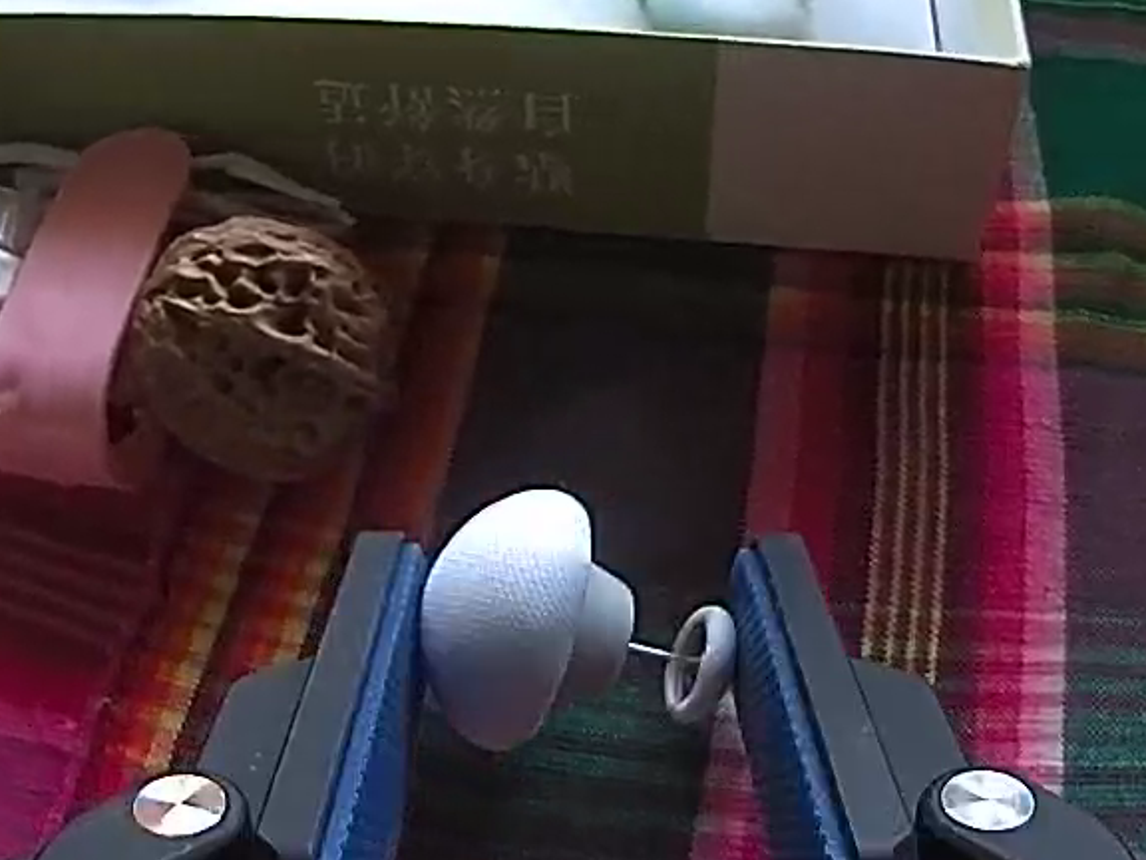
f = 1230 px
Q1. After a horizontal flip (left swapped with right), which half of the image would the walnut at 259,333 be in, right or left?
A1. right

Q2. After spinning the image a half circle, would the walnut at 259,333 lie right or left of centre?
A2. right

